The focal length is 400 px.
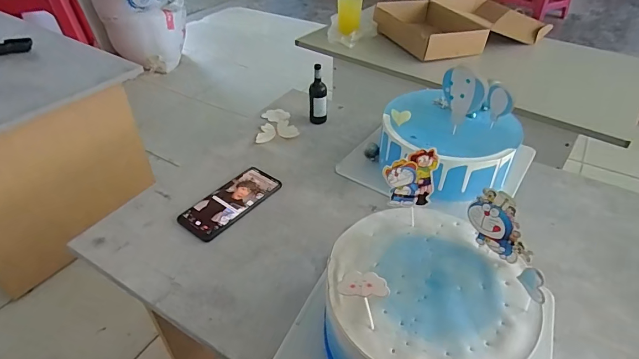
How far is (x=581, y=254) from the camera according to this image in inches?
21.33

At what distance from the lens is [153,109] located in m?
2.010

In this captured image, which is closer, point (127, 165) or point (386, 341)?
point (386, 341)

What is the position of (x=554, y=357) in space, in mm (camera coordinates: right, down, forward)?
(254, 192, 427)

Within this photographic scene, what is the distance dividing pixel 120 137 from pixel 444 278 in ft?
3.242

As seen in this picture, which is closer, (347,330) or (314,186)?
(347,330)

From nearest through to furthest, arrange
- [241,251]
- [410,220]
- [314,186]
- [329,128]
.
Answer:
[410,220]
[241,251]
[314,186]
[329,128]

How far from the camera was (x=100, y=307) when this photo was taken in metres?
0.997

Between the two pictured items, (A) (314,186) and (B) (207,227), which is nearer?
(B) (207,227)

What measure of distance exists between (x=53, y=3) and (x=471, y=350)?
1.884 m

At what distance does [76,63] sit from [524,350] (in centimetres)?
115.2

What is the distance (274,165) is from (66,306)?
2.386 feet

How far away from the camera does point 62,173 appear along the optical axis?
1006 millimetres

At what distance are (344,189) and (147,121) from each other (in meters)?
1.610

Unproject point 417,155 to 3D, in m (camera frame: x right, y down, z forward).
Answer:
(0.096, -0.024, 0.387)

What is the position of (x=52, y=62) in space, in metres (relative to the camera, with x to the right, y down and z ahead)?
(-0.701, -0.307, 1.040)

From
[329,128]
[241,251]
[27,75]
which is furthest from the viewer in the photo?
[27,75]

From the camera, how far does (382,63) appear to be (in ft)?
3.702

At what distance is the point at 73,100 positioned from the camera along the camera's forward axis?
3.100 feet

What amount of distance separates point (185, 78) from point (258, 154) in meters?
1.511

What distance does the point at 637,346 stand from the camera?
0.441 meters

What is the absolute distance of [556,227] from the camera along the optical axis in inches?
22.72

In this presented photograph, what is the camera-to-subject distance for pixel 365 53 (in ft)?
3.741
